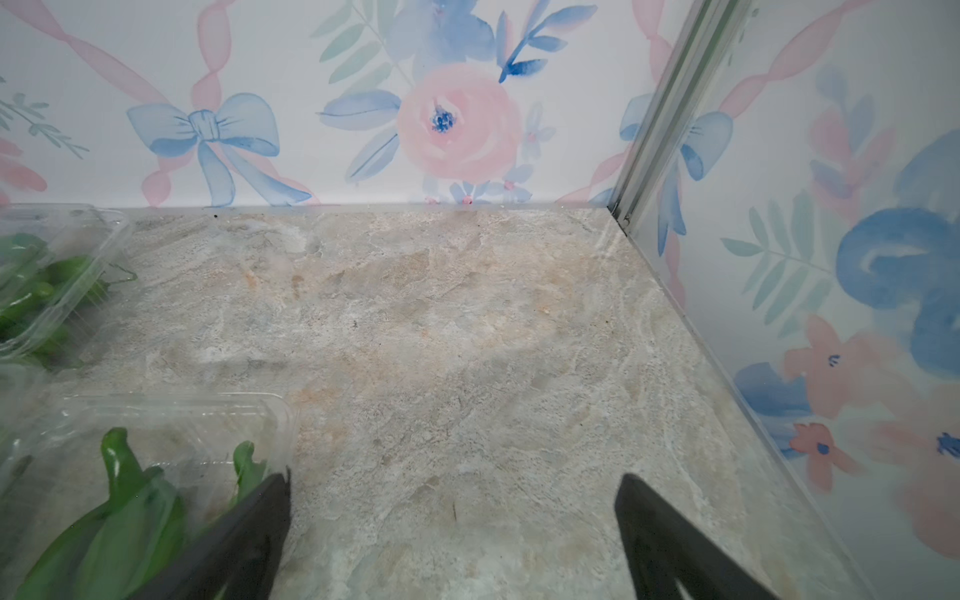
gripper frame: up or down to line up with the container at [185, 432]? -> down
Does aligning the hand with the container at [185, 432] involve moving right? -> Nope.
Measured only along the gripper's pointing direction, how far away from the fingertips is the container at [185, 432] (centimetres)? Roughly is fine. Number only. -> 10
